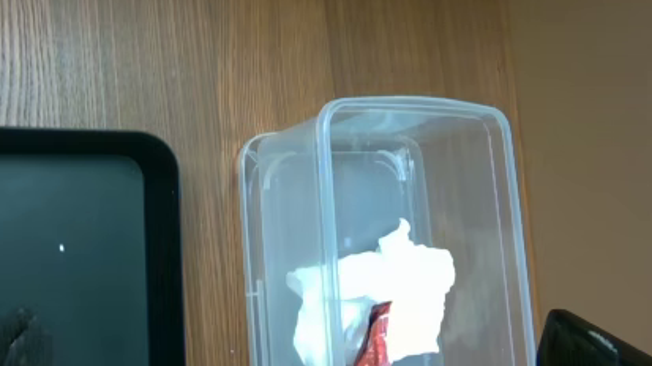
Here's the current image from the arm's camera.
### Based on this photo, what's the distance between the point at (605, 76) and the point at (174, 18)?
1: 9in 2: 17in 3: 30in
2

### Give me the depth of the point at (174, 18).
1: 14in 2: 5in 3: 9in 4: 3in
1

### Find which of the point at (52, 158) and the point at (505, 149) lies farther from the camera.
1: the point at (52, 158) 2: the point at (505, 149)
2

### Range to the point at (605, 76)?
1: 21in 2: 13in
1

